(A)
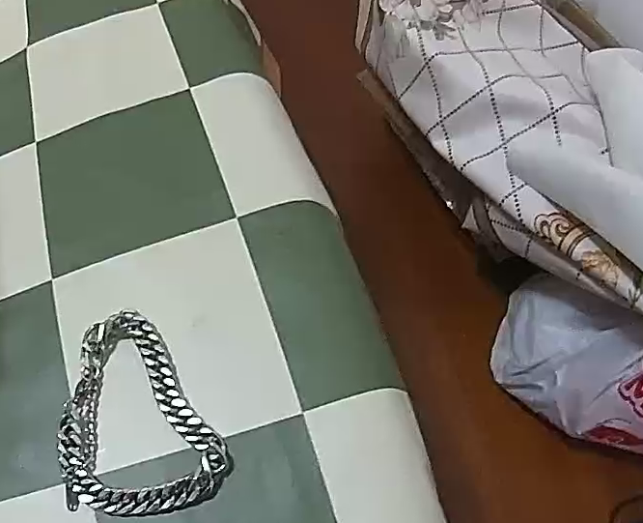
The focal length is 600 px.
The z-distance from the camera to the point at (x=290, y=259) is 22.1 cm.
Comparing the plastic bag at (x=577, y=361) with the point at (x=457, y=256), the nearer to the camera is the plastic bag at (x=577, y=361).
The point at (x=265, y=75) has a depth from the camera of 28.3 cm.
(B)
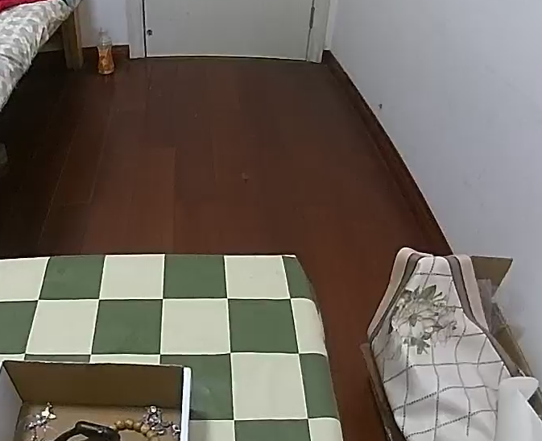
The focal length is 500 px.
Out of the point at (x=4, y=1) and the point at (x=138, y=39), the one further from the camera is the point at (x=138, y=39).
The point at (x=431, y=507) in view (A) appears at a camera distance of 17.9 cm.
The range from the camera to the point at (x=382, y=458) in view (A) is 18.4 cm.
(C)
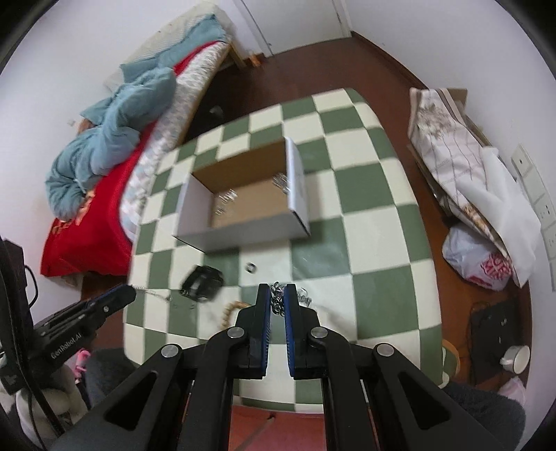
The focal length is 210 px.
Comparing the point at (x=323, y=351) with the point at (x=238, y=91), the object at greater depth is the point at (x=238, y=91).
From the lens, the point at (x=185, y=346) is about 29.1 cm away.
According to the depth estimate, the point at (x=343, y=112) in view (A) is 87.9 cm from the camera.
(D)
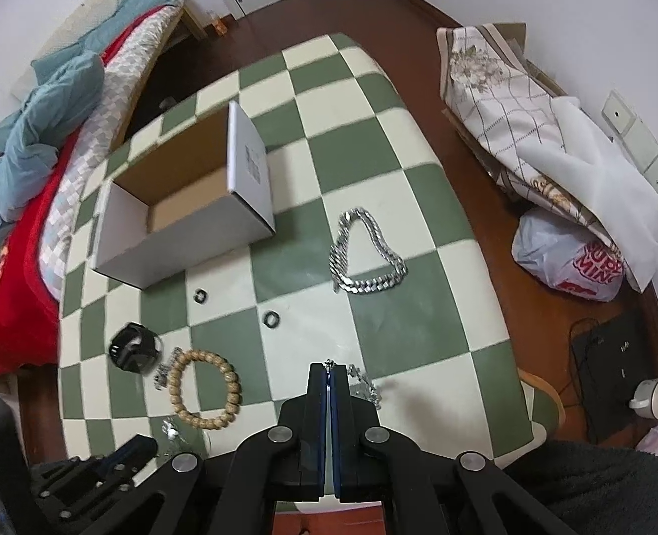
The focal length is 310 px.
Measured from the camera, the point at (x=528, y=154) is 46.6 cm away.
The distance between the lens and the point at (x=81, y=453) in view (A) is 18.2 cm.
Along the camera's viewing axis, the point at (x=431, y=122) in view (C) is 48.2 cm out.
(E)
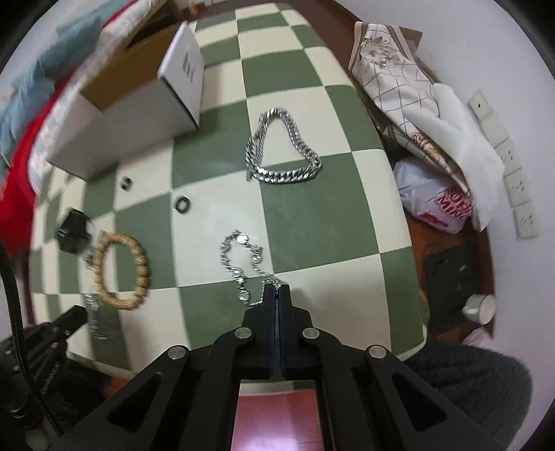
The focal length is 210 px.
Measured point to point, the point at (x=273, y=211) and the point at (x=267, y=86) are 13.3 cm apart.
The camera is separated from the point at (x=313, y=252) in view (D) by 25.5 cm.
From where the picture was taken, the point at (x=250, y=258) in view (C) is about 30.8 cm away.
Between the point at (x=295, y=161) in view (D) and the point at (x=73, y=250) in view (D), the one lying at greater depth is the point at (x=73, y=250) in view (D).
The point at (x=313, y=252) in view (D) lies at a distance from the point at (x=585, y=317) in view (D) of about 66.2 cm.
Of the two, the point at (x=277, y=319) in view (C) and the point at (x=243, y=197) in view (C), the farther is the point at (x=243, y=197) in view (C).
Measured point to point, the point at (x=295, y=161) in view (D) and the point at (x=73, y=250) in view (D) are 43.0 cm apart.
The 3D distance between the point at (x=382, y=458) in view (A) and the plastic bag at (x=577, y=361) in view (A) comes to 44.7 cm.
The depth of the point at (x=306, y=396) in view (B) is 49.5 cm.
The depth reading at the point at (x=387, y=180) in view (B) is 171.3 cm.
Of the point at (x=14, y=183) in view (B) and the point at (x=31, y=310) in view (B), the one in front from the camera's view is the point at (x=31, y=310) in view (B).
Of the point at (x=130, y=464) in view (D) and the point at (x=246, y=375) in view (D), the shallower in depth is the point at (x=130, y=464) in view (D).
